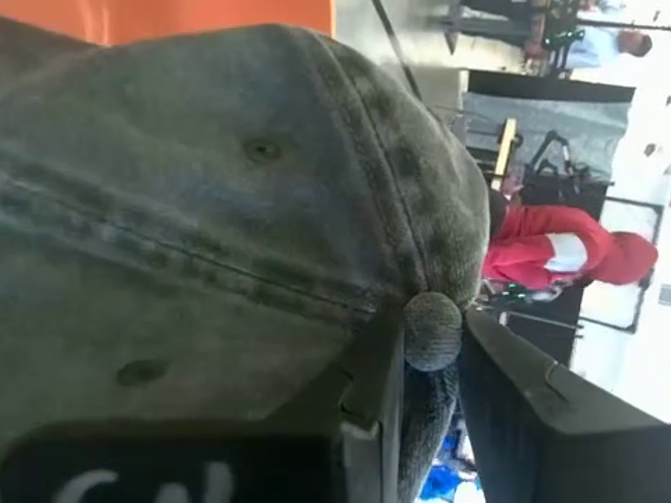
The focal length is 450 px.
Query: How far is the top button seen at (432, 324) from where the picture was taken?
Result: Somewhere near 95 millimetres.
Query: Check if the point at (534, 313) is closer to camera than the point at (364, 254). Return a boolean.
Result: false
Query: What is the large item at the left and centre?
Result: A grey-green baseball cap
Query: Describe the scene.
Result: A faded grey-green cap fills most of the view, with dark gripper fingers around the fabric-covered button on its crown. Behind it is a bright indoor workspace, seen sideways, with people and equipment. One person wears a red hooded top with a white patch.
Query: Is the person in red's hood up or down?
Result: The hood is up over their head.
